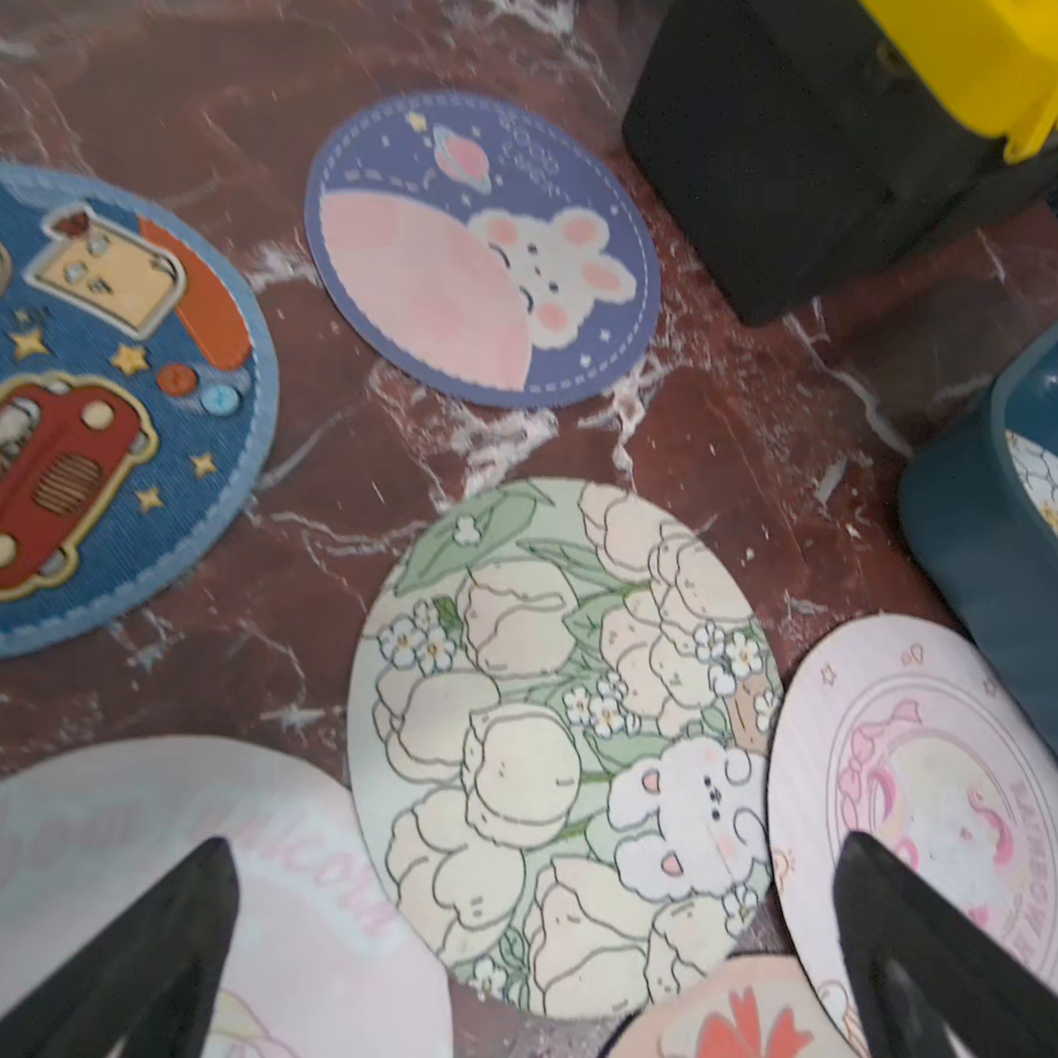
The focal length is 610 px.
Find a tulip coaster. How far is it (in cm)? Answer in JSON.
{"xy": [569, 689], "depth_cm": 23.5}
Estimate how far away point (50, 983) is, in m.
0.066
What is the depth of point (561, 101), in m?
0.352
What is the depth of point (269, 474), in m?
0.230
